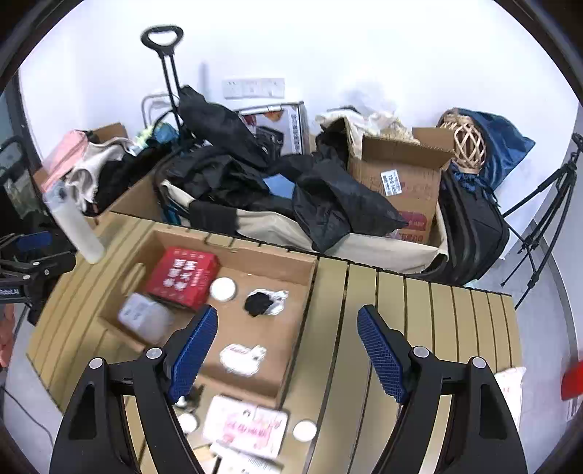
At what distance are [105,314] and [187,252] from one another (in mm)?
193

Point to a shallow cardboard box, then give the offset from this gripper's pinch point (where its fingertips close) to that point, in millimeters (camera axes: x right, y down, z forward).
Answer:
(304, 264), offset (26, -10, 212)

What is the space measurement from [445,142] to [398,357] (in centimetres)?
54.8

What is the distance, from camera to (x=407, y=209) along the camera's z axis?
480 mm

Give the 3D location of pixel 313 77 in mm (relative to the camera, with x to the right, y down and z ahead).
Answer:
(91, -584, 602)

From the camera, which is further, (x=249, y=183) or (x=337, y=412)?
(x=249, y=183)

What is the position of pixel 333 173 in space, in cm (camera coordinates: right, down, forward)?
(7.8, -12.7, 36.1)

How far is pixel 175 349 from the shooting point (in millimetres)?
72

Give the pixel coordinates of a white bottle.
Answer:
(78, 228)

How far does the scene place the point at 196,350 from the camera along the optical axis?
0.082 meters

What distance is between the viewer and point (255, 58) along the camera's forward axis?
59.1 cm

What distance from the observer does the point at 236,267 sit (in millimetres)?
390

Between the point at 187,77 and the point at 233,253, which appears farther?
the point at 187,77

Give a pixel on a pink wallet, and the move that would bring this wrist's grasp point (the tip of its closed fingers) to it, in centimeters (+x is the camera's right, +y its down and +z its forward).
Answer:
(244, 428), offset (-5.7, 20.1, 9.0)

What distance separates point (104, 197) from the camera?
532 millimetres

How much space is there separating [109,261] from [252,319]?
386 millimetres

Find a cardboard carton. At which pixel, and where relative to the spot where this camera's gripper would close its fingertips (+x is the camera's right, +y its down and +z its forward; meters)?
(397, 182), offset (0.255, -0.187, 0.332)

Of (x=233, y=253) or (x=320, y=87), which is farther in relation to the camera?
(x=320, y=87)

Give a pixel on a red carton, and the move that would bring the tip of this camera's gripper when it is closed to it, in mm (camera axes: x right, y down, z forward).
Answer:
(182, 274), offset (-180, 9, 225)

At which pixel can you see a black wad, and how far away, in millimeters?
[259, 303], 329 millimeters

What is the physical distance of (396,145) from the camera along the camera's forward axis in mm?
370

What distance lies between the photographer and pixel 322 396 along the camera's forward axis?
0.867 ft

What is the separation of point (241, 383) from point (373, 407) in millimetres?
196
